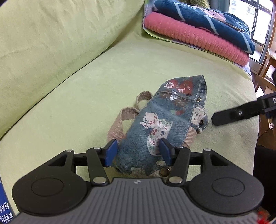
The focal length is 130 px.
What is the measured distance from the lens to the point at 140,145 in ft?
0.488

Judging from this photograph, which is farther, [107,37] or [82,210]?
[107,37]

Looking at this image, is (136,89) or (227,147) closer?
(227,147)

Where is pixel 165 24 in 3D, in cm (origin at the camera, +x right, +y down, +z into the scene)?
(11.6, -39.9, 46.5)

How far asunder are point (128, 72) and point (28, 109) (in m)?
0.321

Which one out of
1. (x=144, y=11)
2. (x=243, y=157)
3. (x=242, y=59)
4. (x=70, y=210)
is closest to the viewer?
(x=70, y=210)

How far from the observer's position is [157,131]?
15.8cm

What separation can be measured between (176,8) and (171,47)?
0.676ft

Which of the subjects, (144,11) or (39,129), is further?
(144,11)

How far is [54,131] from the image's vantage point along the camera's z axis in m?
0.231

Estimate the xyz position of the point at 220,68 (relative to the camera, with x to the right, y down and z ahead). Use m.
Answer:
(0.281, -0.159, 0.365)

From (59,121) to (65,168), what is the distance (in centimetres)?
22.4

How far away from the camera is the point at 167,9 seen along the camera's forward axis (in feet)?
1.441

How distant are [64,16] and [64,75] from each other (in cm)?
18.8

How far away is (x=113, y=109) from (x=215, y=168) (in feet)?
0.725

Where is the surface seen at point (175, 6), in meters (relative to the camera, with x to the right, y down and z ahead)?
(0.163, -0.487, 0.415)

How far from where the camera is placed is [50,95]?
31.0 centimetres

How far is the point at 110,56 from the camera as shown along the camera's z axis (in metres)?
0.417

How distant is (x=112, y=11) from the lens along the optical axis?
0.358 metres

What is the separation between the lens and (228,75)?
1.102 feet

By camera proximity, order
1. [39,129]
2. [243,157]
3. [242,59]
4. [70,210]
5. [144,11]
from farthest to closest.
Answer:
[144,11] → [242,59] → [39,129] → [243,157] → [70,210]

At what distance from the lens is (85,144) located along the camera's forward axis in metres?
0.210

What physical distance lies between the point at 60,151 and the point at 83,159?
0.157 metres
